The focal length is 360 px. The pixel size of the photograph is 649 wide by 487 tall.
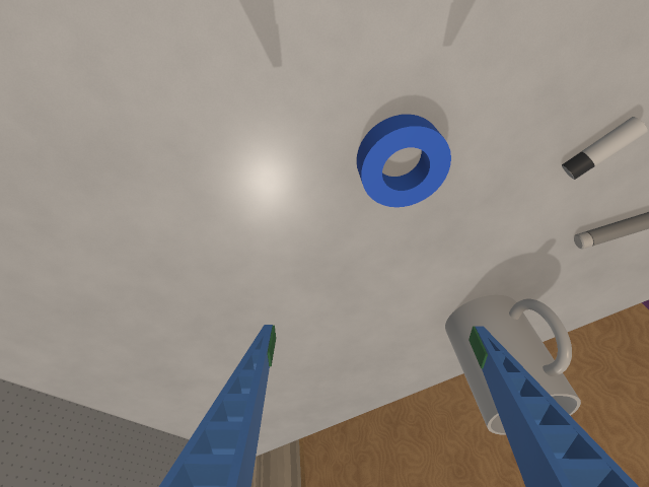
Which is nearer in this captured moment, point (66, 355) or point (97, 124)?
point (97, 124)

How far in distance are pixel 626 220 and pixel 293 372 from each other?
36.4cm

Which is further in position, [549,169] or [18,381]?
[18,381]

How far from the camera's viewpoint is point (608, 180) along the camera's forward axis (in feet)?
0.93

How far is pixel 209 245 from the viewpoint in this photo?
284 millimetres

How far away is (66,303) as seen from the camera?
31.0 cm

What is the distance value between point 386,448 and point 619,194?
0.55 m

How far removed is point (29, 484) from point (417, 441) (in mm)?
540

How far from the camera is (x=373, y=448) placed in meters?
0.65

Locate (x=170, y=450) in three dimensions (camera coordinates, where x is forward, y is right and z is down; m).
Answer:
(0.544, -0.235, 0.317)

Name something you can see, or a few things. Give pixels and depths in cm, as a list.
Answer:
- marker (613,231): 30.6 cm
- mug (518,344): 32.2 cm
- battery (604,147): 24.8 cm

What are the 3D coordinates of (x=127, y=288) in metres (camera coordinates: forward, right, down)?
(0.306, -0.169, 0.039)

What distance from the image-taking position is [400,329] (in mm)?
389

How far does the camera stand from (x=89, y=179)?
23.6cm

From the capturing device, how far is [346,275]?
323 millimetres

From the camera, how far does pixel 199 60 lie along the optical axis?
19.7cm

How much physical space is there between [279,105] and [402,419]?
0.62 m

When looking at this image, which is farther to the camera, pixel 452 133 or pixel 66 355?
pixel 66 355
